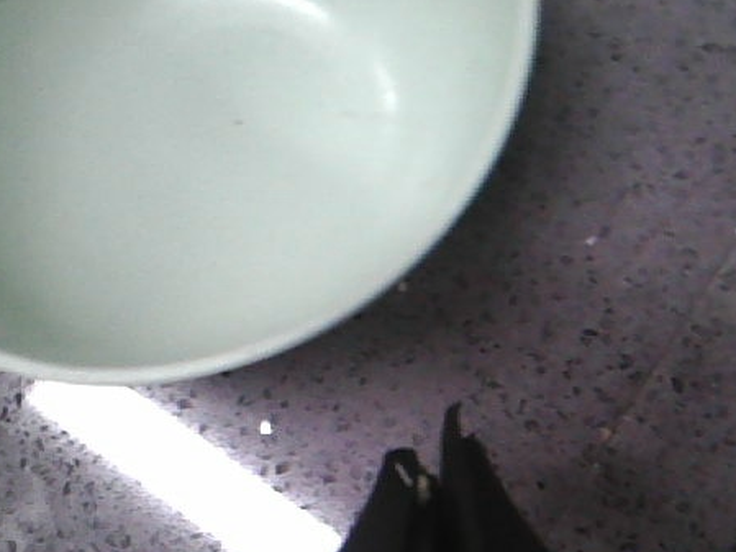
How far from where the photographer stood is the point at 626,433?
0.17m

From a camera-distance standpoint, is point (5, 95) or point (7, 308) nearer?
point (7, 308)

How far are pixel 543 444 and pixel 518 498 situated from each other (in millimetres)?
12

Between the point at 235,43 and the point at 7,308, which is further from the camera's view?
the point at 235,43

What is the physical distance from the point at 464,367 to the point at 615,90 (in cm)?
7.4

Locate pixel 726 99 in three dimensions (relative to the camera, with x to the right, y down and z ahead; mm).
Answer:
(83, -41, 182)

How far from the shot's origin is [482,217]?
0.18m

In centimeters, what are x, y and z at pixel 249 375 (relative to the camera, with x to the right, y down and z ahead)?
(-2.6, 2.2, 17.9)

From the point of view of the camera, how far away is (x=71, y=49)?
19.8 cm

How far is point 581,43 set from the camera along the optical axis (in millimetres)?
189

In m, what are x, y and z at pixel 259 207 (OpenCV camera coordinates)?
(-0.024, -0.016, 0.185)

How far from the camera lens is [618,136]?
18.3 centimetres

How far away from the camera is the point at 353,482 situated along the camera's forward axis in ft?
0.56

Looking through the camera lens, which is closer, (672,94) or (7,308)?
(7,308)

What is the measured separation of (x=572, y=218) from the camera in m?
0.18

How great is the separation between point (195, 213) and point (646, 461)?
0.371 feet

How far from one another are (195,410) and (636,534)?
9.7cm

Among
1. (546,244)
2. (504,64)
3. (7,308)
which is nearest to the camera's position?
(504,64)

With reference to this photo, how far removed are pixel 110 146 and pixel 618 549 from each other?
0.14 metres

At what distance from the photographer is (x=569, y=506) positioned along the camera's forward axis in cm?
16.5

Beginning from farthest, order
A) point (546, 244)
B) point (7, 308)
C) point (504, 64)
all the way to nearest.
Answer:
point (546, 244) → point (7, 308) → point (504, 64)

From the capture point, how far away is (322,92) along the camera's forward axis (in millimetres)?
190

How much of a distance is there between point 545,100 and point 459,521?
0.12m
